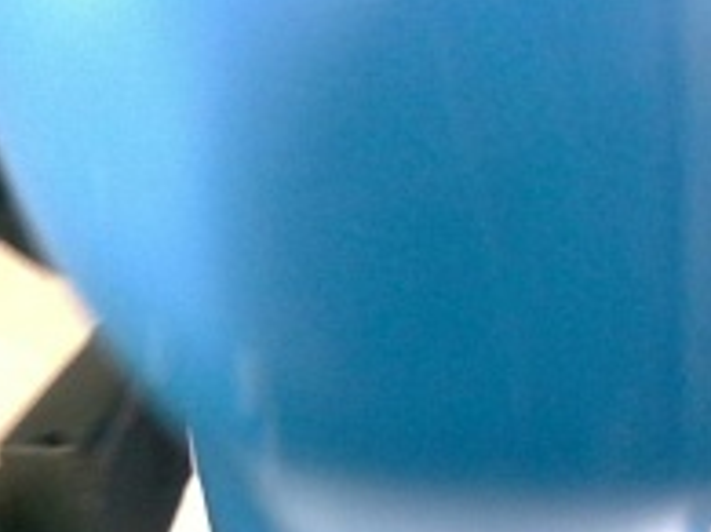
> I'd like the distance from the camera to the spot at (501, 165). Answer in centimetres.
4.8cm.
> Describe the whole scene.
A smooth, blurry blue surface fills most of the view, with a lighter patch on the left and a pale band along the bottom. At the lower left there are dark shapes against a pale, cream-coloured area.
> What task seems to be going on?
The camera is very close to a smooth blue object, perhaps to handle it, but the exact task isn't clear.
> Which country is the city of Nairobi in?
Kenya
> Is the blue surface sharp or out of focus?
Out of focus
